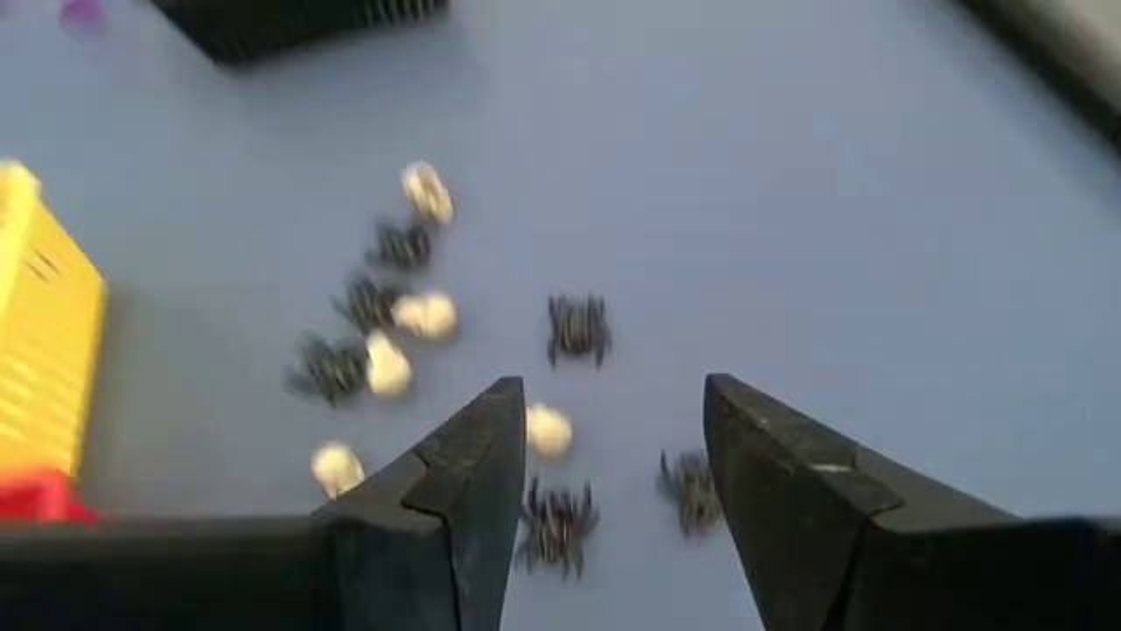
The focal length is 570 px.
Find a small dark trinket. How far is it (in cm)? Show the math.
Location: (578, 316)
Edge pixels: (552, 331), (608, 331)
Span in the image = 608 − 552 = 56 px
Physical span ≈ 2.2 cm
Depth = focal length × physical span ÷ span in the image = 570 × 2.2 ÷ 56 = 22.4 cm
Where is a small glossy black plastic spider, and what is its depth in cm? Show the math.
Location: (403, 253)
Edge pixels: (377, 247), (430, 247)
Span in the image = 430 − 377 = 53 px
Physical span ≈ 2.4 cm
Depth = focal length × physical span ÷ span in the image = 570 × 2.4 ÷ 53 = 25.8 cm
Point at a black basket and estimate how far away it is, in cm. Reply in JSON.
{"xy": [242, 28], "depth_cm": 28.3}
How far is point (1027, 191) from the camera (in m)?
0.254
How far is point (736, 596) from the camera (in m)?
0.180
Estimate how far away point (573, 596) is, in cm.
18.2
